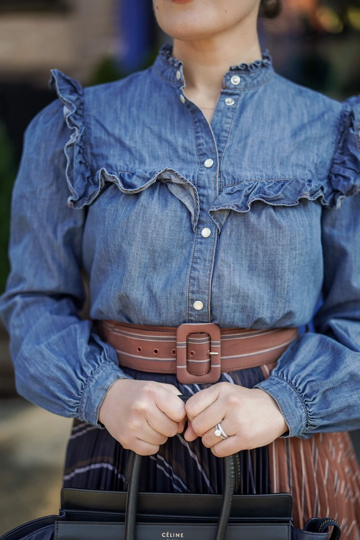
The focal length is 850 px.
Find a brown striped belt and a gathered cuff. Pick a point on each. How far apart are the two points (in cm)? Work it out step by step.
Brown striped belt: pixel (194, 347), depth ~ 108.3 cm
Gathered cuff: pixel (98, 392), depth ~ 107.1 cm
Gap in the image plane ~ 13.3 cm
Depth gap = 108.3 - 107.1 = 1.2 cm
Distance = sqrt(gap in the image plane**2 + depth gap**2) = sqrt(13.3**2 + 1.2**2) = 13.4 cm
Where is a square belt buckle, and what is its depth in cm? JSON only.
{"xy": [212, 352], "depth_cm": 108.5}
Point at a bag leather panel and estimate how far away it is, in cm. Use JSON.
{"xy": [179, 504], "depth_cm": 101.7}
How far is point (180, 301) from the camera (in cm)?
106.8
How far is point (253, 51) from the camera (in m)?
1.173
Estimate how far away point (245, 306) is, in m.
1.069
